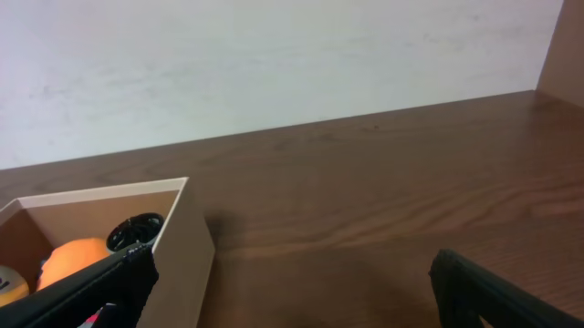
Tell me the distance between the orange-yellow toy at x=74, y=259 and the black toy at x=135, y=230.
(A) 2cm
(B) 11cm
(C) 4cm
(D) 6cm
D
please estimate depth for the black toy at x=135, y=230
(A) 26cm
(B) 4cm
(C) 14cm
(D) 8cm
A
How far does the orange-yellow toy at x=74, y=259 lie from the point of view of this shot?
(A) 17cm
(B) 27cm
B
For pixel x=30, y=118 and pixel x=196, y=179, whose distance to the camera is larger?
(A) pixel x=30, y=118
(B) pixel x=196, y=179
A
